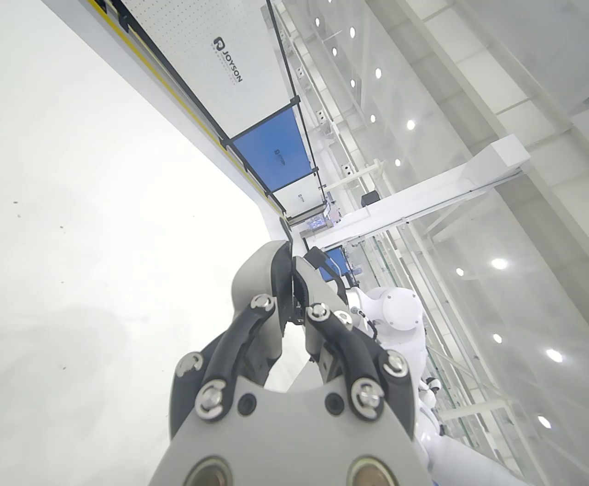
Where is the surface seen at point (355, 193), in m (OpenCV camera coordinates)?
(1.701, -1.625, 5.351)

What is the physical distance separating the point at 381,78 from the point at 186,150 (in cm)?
544.8

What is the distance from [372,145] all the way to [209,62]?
15.979 feet

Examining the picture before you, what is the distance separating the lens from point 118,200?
0.23 m

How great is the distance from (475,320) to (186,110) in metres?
6.11

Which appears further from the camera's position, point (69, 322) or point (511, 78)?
point (511, 78)

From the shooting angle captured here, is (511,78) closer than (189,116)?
No

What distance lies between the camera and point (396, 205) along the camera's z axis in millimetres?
3620

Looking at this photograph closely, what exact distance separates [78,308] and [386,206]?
414.7 centimetres

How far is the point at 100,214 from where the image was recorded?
20.9cm

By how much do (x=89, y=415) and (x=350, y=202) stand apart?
5.67m

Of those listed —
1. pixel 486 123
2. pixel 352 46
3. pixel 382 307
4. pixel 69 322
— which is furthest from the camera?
pixel 352 46

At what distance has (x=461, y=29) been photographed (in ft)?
8.73

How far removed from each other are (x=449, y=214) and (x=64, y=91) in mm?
5263

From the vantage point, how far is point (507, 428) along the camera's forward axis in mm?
3841

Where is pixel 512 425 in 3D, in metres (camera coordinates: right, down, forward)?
(4.318, 3.262, 3.736)

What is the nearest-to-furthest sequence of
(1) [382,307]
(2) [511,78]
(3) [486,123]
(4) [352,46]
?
(1) [382,307] < (2) [511,78] < (3) [486,123] < (4) [352,46]

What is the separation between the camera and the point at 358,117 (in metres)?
5.34

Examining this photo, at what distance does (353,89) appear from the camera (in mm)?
5044

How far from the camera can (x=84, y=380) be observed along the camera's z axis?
0.483 feet

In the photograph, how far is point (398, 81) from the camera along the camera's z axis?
3841 mm

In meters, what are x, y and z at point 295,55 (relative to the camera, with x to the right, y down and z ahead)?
(0.130, -5.149, 5.253)

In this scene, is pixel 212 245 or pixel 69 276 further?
pixel 212 245
